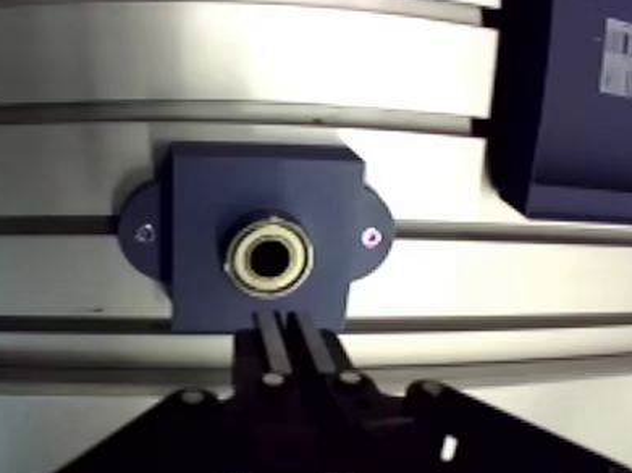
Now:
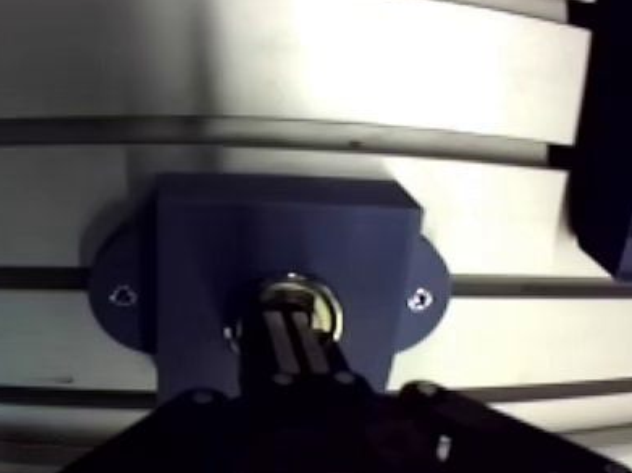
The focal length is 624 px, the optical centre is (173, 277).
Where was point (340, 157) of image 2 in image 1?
[308, 130]
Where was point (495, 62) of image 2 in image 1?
[422, 56]
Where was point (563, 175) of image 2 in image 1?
[482, 142]
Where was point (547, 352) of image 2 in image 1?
[482, 287]
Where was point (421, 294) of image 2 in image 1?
[371, 233]
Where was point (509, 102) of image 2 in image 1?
[435, 86]
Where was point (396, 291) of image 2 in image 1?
[352, 230]
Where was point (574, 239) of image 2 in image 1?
[496, 192]
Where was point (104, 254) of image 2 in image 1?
[129, 204]
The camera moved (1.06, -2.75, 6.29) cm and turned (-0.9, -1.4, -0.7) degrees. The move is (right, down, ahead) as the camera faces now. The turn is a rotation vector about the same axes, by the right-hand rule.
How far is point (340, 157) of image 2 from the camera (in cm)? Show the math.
Same point in image 1: (308, 130)
Lens distortion: too large to triangulate
Depth ~ 18.2 cm
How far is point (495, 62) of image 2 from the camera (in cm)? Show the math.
Same point in image 1: (422, 56)
Lens distortion: too large to triangulate
Depth ~ 16.5 cm
